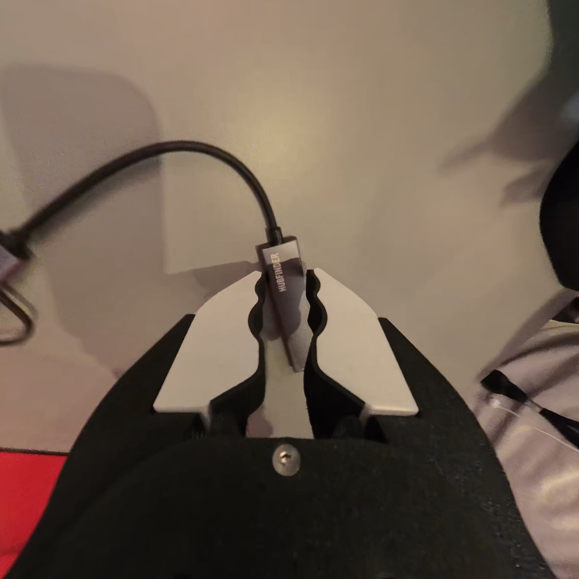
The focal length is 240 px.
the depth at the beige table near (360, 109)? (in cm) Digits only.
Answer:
12
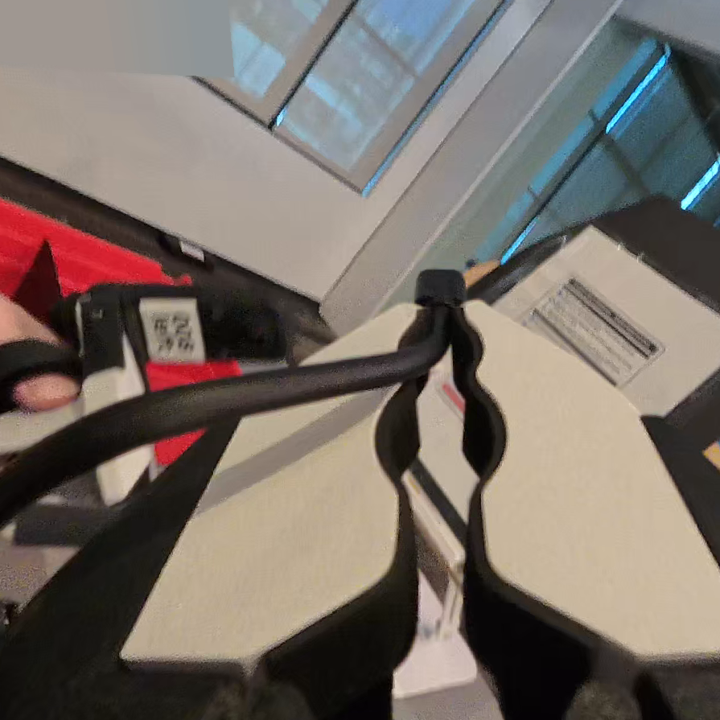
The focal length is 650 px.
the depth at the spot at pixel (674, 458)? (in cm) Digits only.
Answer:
8
